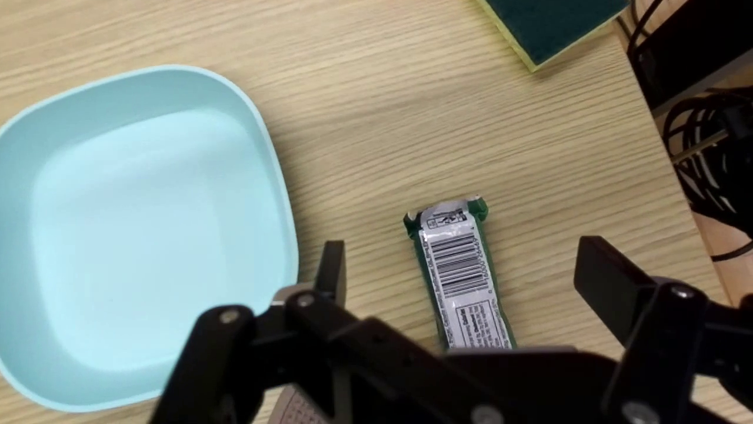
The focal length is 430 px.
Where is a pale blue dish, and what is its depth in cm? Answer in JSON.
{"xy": [147, 231], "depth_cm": 27.4}
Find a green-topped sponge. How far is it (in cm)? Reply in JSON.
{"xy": [542, 25], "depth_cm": 26.2}
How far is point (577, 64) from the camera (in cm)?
27.5
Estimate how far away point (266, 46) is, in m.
0.288
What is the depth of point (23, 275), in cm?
26.9
